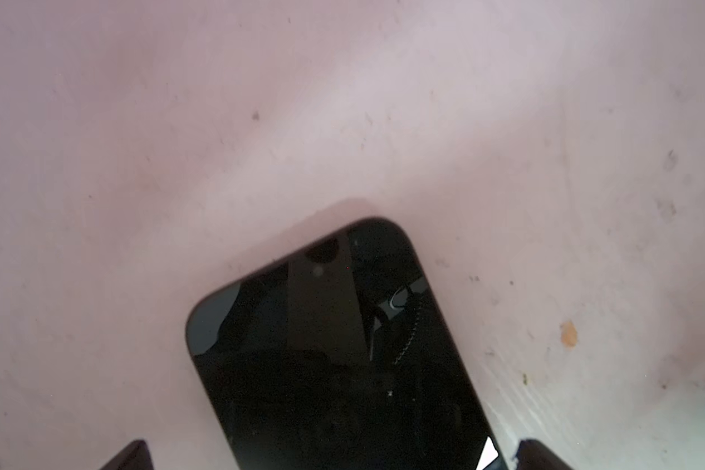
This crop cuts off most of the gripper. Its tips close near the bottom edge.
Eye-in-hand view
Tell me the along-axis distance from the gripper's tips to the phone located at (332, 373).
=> The forward offset of the phone located at (332, 373) from the gripper's fingertips along the gripper's pointing direction is 2.7 cm.
